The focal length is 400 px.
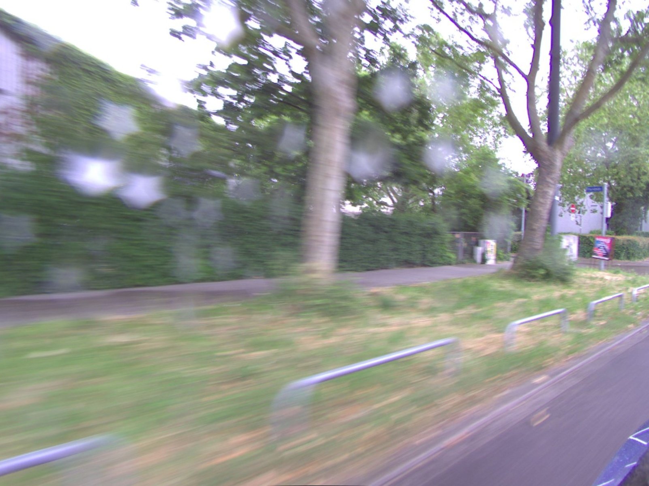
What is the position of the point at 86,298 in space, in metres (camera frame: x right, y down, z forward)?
(-4.07, 0.91, 6.84)

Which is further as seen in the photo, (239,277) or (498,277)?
(498,277)

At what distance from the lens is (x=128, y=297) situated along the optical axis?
7.04m

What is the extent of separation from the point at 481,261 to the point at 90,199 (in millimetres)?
14898

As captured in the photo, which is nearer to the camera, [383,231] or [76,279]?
[76,279]

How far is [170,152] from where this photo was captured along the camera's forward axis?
925 centimetres

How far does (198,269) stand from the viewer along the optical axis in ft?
29.9

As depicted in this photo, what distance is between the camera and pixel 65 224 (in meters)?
7.46

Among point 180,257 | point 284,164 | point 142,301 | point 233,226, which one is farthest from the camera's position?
point 284,164

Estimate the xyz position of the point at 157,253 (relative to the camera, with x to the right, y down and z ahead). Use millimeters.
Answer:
(-3527, 219, 8444)

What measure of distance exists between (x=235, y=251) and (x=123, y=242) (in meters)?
2.52

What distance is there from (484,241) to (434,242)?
11.8 ft

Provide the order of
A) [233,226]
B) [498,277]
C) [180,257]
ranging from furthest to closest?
1. [498,277]
2. [233,226]
3. [180,257]

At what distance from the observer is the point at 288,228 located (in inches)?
422

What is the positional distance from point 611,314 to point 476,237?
10.1 m

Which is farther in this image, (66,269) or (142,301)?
(66,269)

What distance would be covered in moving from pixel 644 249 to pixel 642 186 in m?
4.57

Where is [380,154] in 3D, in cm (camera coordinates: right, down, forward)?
(150, -231, 1081)

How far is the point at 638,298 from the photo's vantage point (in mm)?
9655

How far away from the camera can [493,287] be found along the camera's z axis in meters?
9.87

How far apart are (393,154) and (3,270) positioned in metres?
8.96

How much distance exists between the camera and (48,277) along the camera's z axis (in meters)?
7.23

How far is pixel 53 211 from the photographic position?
7185 mm
